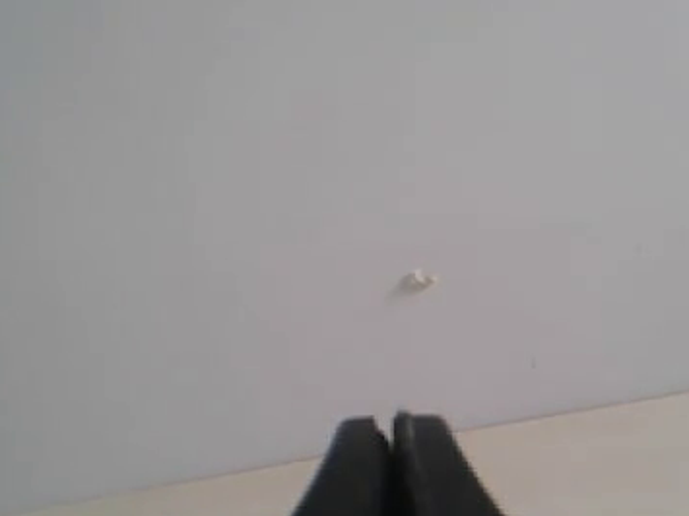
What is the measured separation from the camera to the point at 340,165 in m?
0.699

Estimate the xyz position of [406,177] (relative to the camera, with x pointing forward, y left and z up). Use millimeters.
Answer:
(711, -47, 60)

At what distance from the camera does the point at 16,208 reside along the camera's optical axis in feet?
2.152

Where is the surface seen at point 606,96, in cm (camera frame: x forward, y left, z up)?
(73.1, -20.3, 12.6)

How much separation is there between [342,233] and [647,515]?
0.287m

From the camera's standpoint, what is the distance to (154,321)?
2.290 ft

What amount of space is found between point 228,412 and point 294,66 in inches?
10.36

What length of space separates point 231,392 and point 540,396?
254mm

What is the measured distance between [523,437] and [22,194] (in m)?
0.415

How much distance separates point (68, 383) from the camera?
2.273 feet

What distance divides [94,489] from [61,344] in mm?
114

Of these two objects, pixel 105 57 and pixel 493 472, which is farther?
pixel 493 472

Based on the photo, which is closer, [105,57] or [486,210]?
[105,57]

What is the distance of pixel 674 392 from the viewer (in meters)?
0.810

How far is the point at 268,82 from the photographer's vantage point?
0.673m

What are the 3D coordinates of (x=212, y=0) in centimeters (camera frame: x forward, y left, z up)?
(65.0, 8.9, 17.5)

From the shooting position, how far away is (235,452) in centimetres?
74.0

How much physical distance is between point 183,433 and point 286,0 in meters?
0.326

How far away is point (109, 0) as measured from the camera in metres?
0.636

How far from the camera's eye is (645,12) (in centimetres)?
72.1
